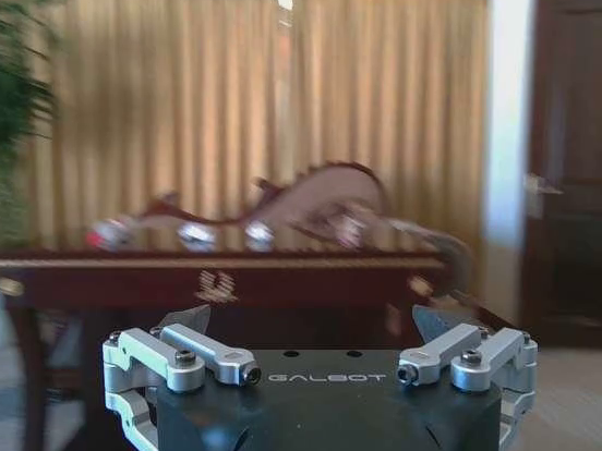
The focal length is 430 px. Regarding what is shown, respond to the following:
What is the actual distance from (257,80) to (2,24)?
1.608 metres

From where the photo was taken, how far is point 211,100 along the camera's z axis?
311.9cm

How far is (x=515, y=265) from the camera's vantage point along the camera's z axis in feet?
8.407

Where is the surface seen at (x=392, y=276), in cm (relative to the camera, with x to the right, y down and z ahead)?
(23.9, 13.3, 113.2)

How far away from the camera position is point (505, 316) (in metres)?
2.691

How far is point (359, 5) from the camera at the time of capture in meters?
3.144

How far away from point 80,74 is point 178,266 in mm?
2610

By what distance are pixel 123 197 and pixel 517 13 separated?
289.5 cm

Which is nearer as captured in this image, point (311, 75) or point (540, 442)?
point (540, 442)

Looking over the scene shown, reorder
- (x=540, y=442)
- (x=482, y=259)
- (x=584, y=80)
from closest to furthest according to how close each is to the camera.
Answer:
(x=540, y=442), (x=584, y=80), (x=482, y=259)

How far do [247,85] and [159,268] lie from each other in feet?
7.659

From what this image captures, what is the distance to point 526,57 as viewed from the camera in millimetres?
2410

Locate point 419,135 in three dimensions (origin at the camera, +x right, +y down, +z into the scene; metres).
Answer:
(0.913, -0.697, 3.295)

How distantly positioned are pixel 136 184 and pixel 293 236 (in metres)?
2.260

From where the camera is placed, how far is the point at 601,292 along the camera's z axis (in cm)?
241.6

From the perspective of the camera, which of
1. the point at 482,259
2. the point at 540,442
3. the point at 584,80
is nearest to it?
the point at 540,442

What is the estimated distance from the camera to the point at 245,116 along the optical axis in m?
3.149

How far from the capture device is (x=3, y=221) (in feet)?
8.015

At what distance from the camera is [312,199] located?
104.26 inches

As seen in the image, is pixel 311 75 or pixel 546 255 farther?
pixel 311 75

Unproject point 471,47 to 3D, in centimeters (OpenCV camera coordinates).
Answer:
(131.0, -137.2, 324.9)

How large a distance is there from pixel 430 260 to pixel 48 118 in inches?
119.11
